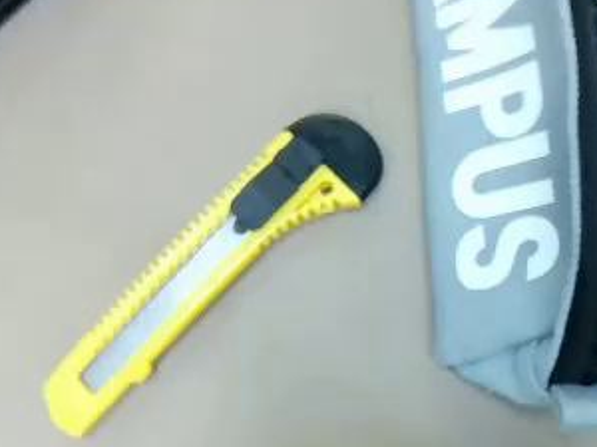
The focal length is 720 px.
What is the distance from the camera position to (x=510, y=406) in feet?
0.765

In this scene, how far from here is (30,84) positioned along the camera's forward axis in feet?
0.888

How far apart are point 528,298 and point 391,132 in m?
0.085

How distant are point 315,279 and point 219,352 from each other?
41 millimetres

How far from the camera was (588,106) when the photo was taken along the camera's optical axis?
0.165 metres

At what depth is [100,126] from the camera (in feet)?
0.868

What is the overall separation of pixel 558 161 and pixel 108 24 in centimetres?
17.7

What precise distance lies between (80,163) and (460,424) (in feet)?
0.542

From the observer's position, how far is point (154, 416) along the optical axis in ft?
0.790

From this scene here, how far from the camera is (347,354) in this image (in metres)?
0.241

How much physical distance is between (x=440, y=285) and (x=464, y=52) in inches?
3.11

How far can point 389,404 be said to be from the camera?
9.30 inches

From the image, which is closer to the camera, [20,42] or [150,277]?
[150,277]

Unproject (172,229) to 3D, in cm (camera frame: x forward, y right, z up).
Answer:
(25.4, -4.5, -0.2)

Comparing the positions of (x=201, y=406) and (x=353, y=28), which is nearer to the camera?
(x=201, y=406)

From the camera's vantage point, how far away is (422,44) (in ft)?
0.833

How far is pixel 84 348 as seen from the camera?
24.1 cm

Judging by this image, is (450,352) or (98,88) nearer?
(450,352)

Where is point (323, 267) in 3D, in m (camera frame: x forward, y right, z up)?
(0.248, 0.008, -0.015)

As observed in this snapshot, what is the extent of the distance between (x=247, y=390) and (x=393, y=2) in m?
0.152

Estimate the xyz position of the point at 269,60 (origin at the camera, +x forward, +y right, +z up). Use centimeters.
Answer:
(26.5, -1.2, 6.0)
